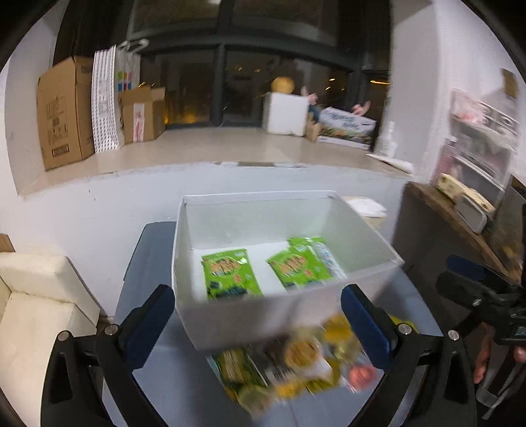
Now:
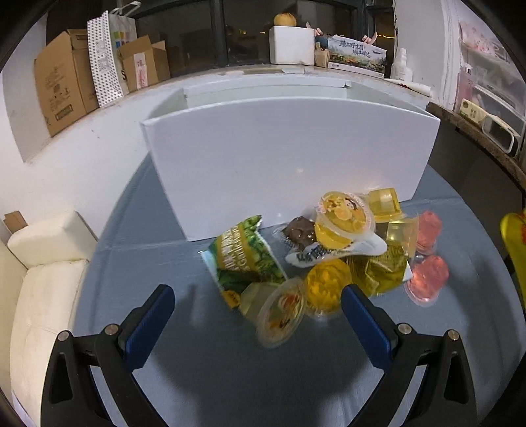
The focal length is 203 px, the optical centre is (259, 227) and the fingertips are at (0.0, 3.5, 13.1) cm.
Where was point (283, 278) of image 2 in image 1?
[265, 386]
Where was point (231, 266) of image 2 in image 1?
[233, 378]
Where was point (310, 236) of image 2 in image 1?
[280, 359]
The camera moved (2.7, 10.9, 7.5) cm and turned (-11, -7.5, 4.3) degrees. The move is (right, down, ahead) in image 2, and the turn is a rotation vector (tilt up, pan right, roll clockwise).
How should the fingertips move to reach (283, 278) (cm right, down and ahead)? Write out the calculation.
Match in image 1: (265, 386)
Lens distortion: too large to triangulate
Depth by eye ≈ 13.9 cm
Right of the camera = (x − centre x) × depth ÷ focal length = (283 − 259) × 13.9 ÷ 203 = 1.6 cm
Down from the camera = (y − centre y) × depth ÷ focal length = (278 − 227) × 13.9 ÷ 203 = 3.5 cm
From the fingertips = (right, down, depth) − fingertips = (1.6, 3.5, 13.9) − (0.0, 3.5, 13.1) = (1.6, 0.0, 0.8) cm
Between the fingers? maybe
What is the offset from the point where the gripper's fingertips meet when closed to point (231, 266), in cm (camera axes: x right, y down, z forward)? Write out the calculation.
Match in image 1: (233, 378)
Lens distortion: too large to triangulate
Depth by eye ≈ 14.1 cm
Right of the camera = (x − centre x) × depth ÷ focal length = (231 − 259) × 14.1 ÷ 203 = -1.9 cm
Down from the camera = (y − centre y) × depth ÷ focal length = (266 − 227) × 14.1 ÷ 203 = 2.7 cm
From the fingertips = (right, down, depth) − fingertips = (-1.9, 2.7, 14.1) − (0.0, 3.5, 13.1) = (-1.9, -0.8, 1.0) cm
Between the fingers? maybe
